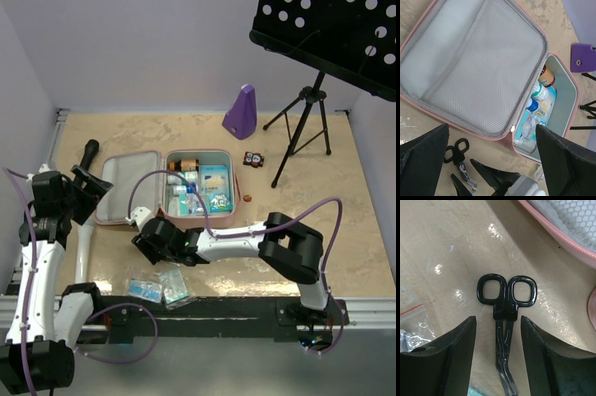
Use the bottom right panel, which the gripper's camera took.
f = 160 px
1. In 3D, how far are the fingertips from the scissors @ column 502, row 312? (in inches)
around 0.8 in
